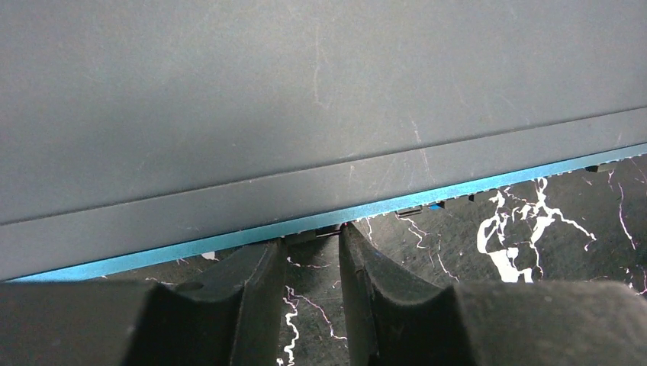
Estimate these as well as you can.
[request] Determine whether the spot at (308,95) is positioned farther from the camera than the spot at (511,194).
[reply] no
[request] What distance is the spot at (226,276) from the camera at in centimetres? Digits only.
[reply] 8.2
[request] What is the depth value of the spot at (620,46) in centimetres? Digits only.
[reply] 12.6
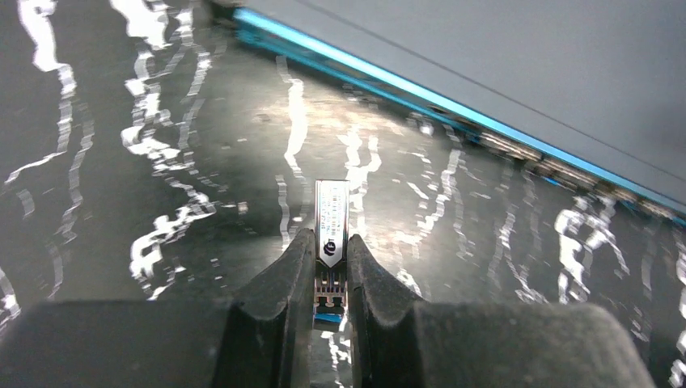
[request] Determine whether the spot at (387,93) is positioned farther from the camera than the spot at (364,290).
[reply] yes
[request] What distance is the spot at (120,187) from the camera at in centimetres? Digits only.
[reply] 21.3
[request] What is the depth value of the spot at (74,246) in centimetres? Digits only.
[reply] 21.1
